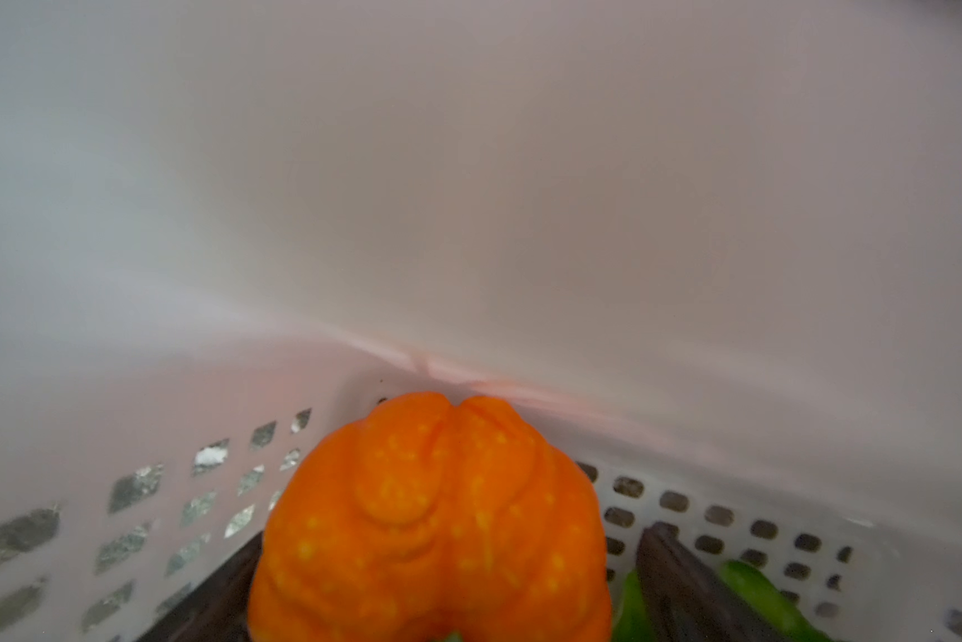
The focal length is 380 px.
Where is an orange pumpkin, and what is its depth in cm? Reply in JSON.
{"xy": [430, 539], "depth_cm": 7.0}
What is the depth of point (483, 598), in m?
0.068
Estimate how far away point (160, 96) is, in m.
0.112
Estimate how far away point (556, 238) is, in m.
0.117
